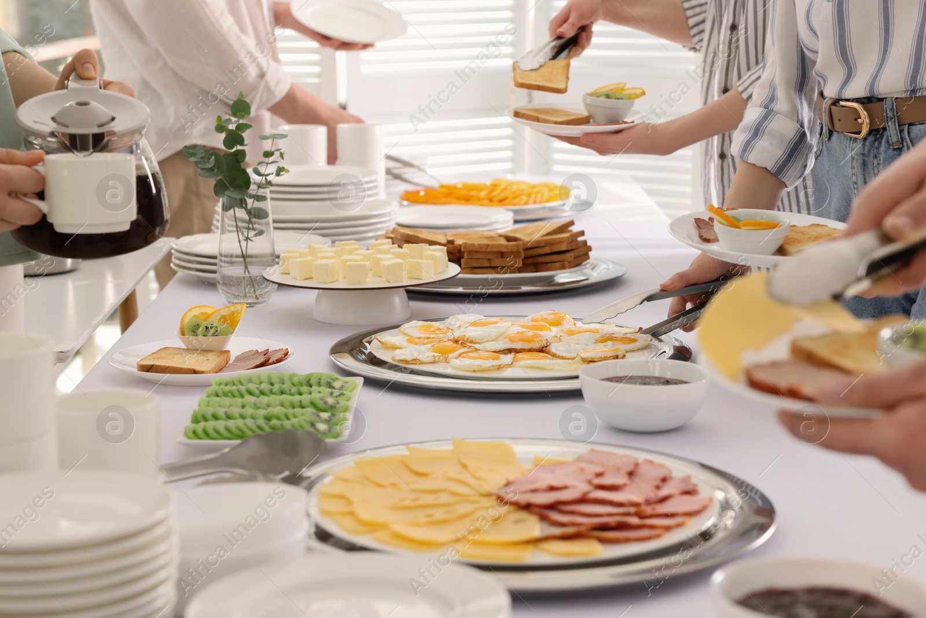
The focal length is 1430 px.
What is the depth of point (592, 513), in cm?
116.9
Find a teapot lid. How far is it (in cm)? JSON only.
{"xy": [83, 115], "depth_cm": 138.1}
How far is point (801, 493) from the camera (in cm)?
129.5
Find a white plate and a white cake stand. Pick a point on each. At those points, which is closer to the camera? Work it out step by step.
White plate: pixel (544, 557), depth: about 114.0 cm
White cake stand: pixel (360, 296), depth: about 186.6 cm
Comparison: 114.0 < 186.6
Answer: white plate
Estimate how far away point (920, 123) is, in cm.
175.9
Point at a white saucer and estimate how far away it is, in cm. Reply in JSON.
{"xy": [194, 380], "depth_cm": 157.1}
